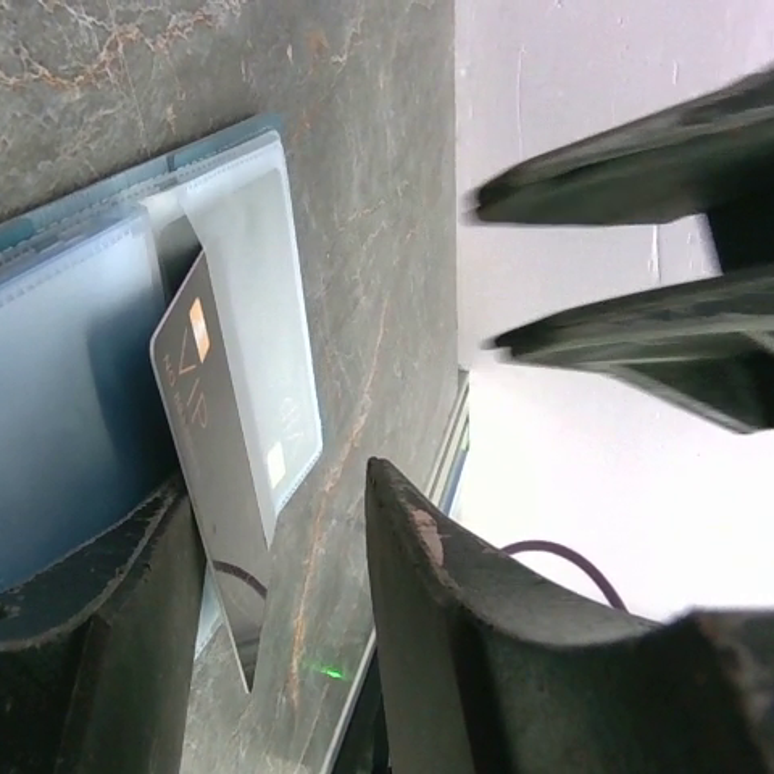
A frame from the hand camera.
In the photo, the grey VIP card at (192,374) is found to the left of the gripper.
